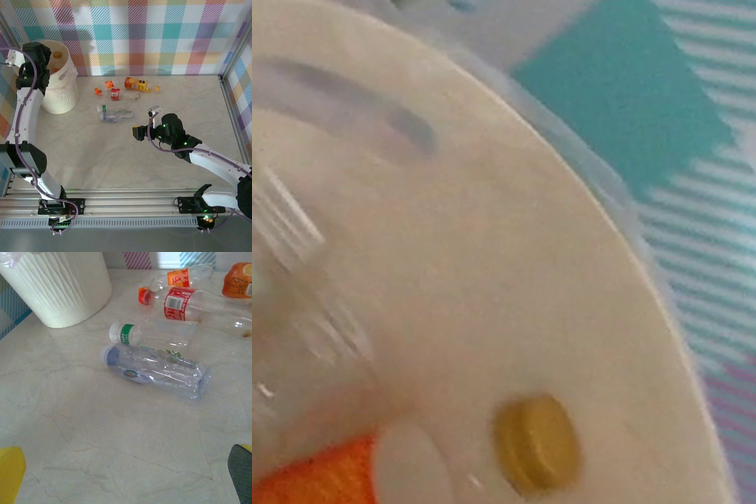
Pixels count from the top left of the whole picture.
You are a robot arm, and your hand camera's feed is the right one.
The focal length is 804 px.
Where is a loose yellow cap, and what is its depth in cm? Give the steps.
Position in the image: (538, 443)
Endpoints: (522, 399), (550, 493)
Span in the image = sqrt((550 - 522)^2 + (493 - 399)^2) = 98 px
Physical span: about 3.7 cm
Distance = focal length * physical span / span in the image = 804 * 3.7 / 98 = 30.4 cm
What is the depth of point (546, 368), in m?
0.335
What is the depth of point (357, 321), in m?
0.363
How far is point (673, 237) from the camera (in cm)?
37.0
